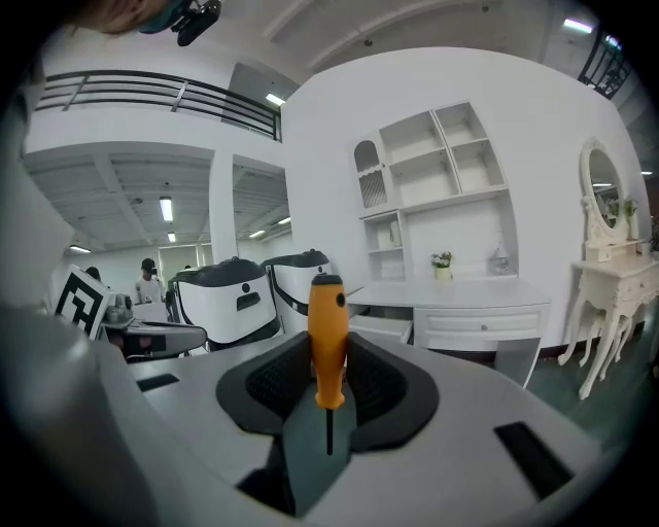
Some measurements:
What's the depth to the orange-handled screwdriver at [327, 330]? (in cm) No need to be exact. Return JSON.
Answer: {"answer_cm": 9}
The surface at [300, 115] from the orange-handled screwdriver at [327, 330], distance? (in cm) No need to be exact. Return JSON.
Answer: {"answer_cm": 268}
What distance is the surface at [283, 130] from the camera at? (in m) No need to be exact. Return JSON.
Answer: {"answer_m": 1.98}
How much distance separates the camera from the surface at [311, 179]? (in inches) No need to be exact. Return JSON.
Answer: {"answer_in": 67}
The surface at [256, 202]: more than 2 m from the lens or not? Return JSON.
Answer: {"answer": true}
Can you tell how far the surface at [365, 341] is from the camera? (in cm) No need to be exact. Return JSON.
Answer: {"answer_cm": 8}
